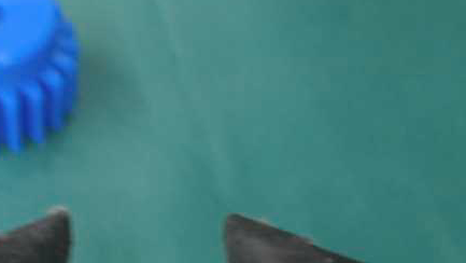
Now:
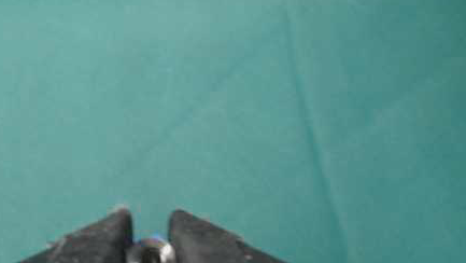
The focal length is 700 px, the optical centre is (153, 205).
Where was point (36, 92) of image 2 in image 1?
out of view
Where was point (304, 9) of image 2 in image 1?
out of view
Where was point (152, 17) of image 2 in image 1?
out of view
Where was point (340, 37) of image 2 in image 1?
out of view
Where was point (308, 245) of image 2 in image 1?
[128, 8]
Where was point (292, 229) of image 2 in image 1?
out of view
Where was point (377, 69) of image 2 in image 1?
out of view
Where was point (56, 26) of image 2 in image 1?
out of view
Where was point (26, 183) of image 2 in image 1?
out of view
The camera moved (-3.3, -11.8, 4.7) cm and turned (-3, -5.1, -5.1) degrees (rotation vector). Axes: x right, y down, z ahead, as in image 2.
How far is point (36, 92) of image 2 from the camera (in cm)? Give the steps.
Same point in image 1: out of view, so can't triangulate
Depth ≈ 28.3 cm
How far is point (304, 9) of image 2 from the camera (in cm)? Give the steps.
Same point in image 1: out of view, so can't triangulate
Depth ≈ 31.4 cm
